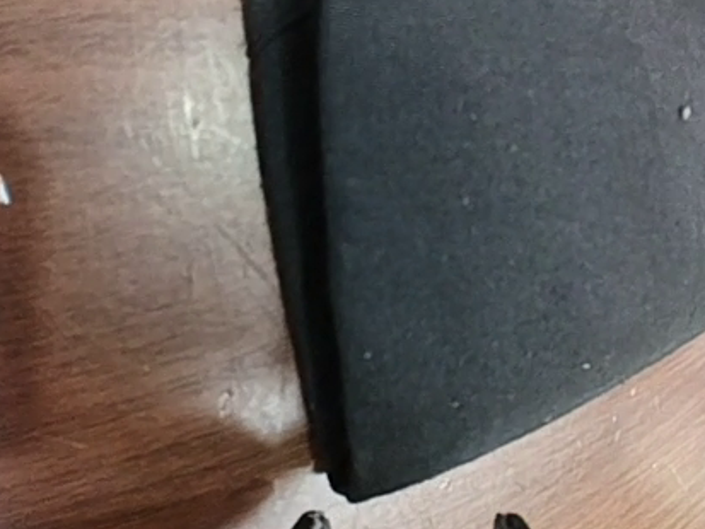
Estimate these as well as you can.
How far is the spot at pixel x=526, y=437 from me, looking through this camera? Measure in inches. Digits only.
5
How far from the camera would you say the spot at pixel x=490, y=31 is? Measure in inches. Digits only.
4
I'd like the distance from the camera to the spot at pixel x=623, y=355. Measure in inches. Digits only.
5
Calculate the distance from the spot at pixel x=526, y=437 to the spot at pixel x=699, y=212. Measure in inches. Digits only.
3
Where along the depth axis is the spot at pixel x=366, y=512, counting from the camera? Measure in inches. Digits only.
5
